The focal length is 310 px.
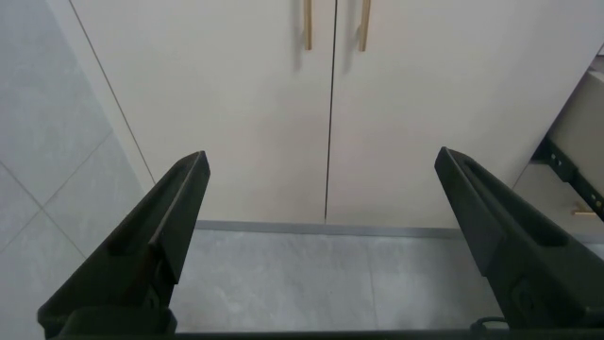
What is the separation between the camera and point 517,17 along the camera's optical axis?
421 millimetres

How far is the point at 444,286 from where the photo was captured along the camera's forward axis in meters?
0.762

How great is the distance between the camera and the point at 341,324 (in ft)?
2.320

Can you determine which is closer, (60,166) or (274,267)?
(60,166)

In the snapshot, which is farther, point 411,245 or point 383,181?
point 411,245

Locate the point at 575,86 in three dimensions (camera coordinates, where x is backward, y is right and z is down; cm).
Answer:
(-47.8, 44.0, -14.4)

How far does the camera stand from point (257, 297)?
2.483ft

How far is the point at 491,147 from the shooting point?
575mm

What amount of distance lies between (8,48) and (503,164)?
0.836m

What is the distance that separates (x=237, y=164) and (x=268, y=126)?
0.125m

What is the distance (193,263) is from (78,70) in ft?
1.735

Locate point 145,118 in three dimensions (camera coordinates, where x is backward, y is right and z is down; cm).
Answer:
(-58.2, -30.1, -11.1)

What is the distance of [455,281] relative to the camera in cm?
76.9

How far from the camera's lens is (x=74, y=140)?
51.0 centimetres

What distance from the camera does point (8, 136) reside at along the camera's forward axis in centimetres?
40.4

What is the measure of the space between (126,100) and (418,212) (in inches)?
26.10

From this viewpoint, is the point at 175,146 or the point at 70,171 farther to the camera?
the point at 175,146

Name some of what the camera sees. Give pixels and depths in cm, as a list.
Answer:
- closed cabinet doors (325, 104): 53.9 cm
